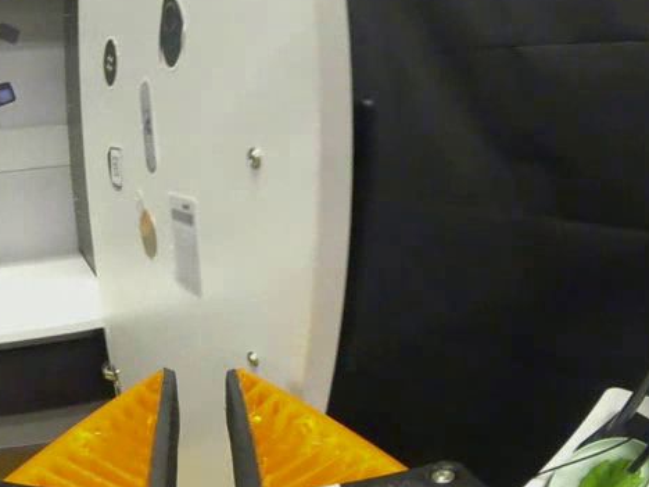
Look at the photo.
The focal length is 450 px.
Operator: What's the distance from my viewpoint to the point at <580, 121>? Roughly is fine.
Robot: About 69 cm
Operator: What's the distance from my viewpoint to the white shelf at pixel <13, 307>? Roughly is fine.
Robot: About 43 cm
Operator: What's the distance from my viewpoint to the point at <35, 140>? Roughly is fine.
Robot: About 57 cm
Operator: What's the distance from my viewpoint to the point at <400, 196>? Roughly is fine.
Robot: About 99 cm
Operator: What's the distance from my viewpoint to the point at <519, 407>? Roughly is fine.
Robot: About 89 cm
